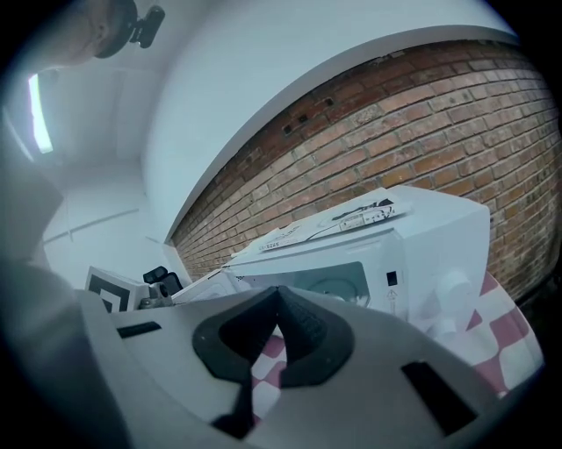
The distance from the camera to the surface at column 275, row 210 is 626 millimeters.
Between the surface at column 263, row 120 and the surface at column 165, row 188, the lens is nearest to the surface at column 263, row 120.
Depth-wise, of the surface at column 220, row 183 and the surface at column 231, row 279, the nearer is the surface at column 231, row 279.
